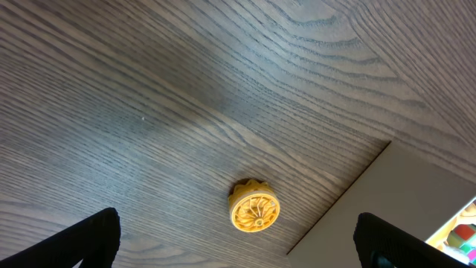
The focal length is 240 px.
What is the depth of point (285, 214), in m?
0.282
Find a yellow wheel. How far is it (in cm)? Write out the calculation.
Pixel: (255, 208)
Edges: (228, 205), (280, 205)
Size in the image = 280 − 228 = 52 px
Physical size ≈ 5.2 cm
Depth = focal length × physical size / size in the image = 240 × 5.2 / 52 = 24.0 cm
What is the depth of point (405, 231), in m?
0.214
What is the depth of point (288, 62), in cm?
21.0
